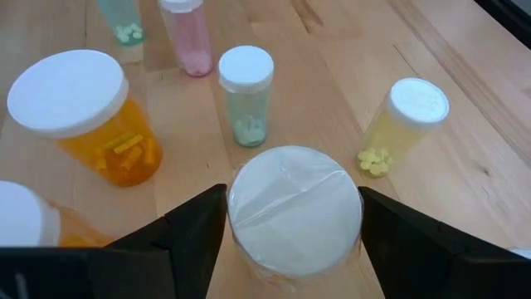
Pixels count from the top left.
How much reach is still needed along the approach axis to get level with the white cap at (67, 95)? 1.9 centimeters.
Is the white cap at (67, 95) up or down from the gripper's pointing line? Up.
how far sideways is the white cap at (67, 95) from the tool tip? Left: 9.6 centimeters.
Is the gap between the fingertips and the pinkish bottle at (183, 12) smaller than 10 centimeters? No.
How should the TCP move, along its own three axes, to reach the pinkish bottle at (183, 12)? Left: 6.1 centimeters, then up: 8.0 centimeters, then forward: 8.4 centimeters.
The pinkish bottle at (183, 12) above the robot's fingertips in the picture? Yes.
